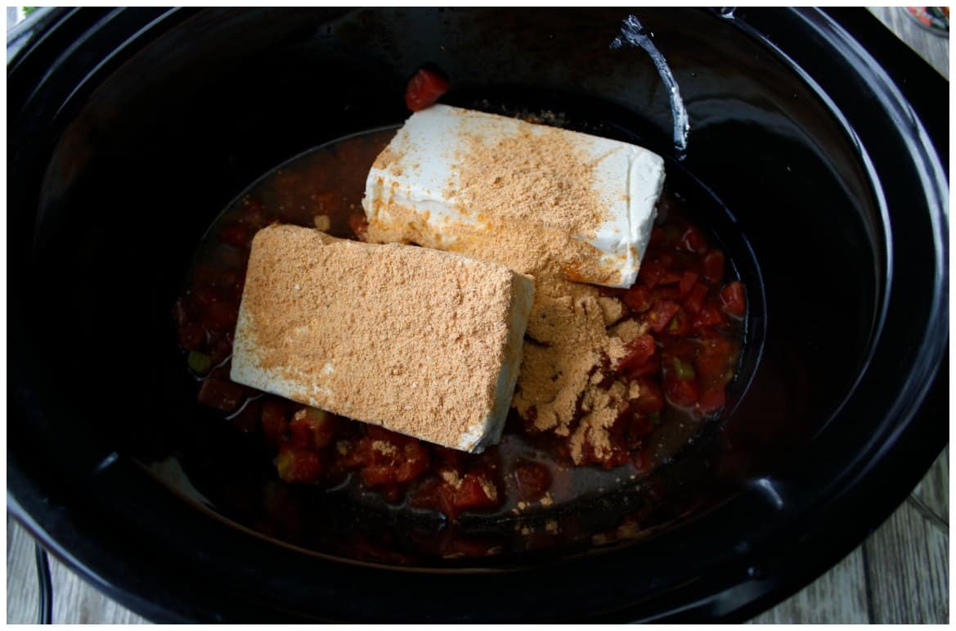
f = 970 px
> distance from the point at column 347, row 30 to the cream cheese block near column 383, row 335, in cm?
12.9 cm.
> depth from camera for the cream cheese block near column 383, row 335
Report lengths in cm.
37.1 cm.
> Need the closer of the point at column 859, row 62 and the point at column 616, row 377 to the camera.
The point at column 859, row 62.
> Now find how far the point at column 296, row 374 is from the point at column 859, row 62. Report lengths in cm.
23.8 cm.
